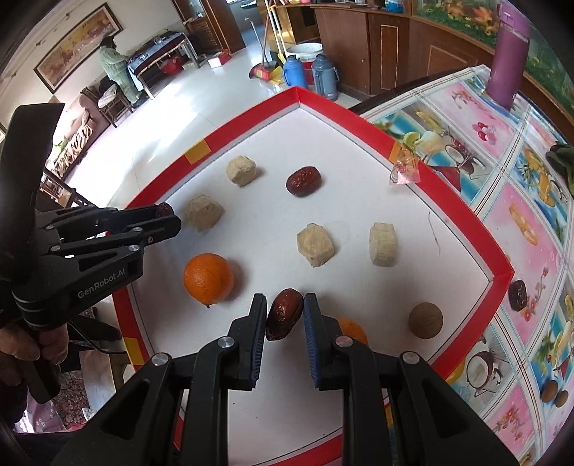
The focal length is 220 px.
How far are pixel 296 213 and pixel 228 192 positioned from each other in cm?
6.5

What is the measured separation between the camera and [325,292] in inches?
5.41

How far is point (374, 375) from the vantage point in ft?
0.192

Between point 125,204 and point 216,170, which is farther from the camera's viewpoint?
point 125,204

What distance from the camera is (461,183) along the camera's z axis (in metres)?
0.157

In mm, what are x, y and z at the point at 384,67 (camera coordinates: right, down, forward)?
(613, -1069, 929)

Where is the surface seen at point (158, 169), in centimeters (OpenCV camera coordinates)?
(-99.0, -57.0, 146.7)

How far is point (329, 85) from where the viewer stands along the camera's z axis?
1200 mm

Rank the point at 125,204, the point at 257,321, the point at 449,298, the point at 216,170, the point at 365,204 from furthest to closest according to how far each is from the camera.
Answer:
the point at 125,204
the point at 216,170
the point at 365,204
the point at 449,298
the point at 257,321

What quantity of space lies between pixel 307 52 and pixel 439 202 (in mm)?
1686

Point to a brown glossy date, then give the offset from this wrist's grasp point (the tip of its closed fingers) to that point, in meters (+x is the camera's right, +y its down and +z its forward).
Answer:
[284,314], offset (-0.001, 0.002, -0.017)

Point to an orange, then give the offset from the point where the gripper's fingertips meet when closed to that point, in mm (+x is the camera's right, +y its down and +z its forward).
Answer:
(208, 278), offset (-46, -15, -3)

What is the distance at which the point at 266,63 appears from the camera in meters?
1.613

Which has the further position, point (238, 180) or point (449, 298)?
point (238, 180)

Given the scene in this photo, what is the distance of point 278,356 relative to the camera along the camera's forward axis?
127 mm

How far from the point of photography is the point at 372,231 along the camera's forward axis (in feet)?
0.436

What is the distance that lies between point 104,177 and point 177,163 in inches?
100.53

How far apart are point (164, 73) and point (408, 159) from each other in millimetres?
4417

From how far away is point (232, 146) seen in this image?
0.684ft
